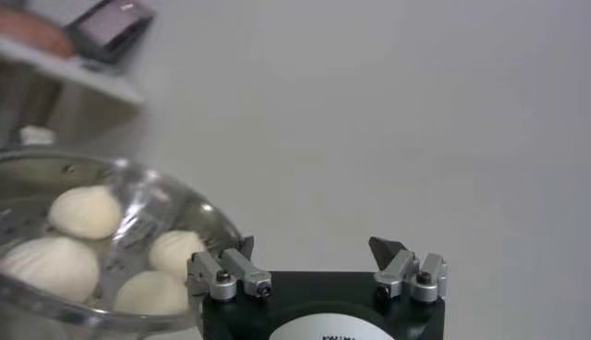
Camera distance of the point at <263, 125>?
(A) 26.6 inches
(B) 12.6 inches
A
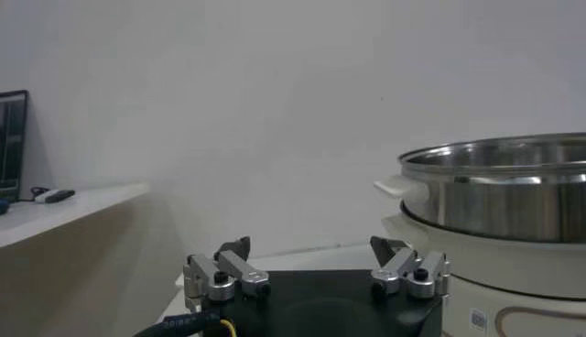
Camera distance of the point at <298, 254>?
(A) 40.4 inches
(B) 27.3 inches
B
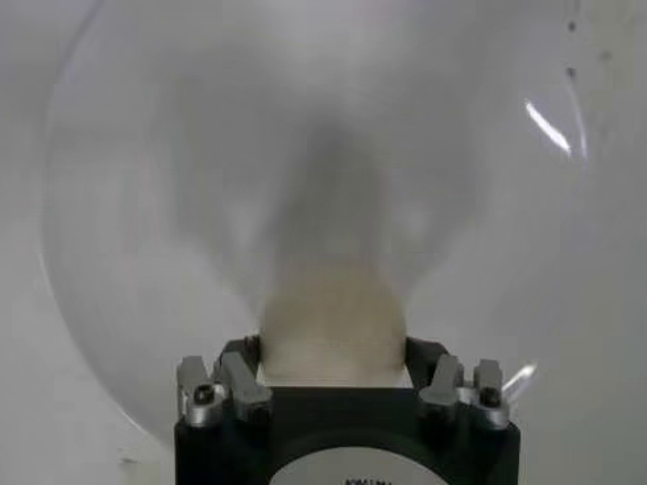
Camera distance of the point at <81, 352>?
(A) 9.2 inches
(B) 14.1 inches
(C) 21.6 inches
A
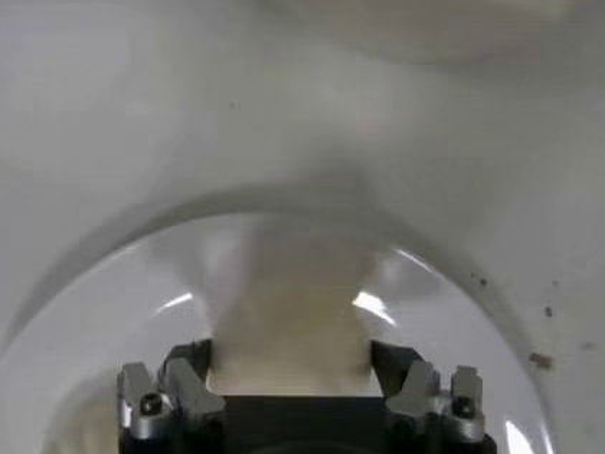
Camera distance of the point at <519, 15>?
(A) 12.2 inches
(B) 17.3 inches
A
